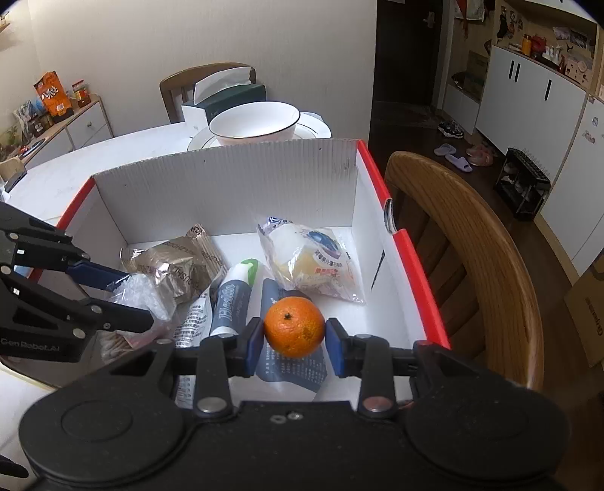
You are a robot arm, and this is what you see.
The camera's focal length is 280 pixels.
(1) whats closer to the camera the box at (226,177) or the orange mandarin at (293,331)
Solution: The orange mandarin.
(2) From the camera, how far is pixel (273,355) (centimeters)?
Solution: Around 17.7 cm.
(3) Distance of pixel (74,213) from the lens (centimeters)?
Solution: Around 20.3 cm.
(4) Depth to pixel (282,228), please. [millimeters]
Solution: Around 223 mm.
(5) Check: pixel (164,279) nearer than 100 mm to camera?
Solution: No.
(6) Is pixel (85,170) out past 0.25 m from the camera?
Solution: Yes.
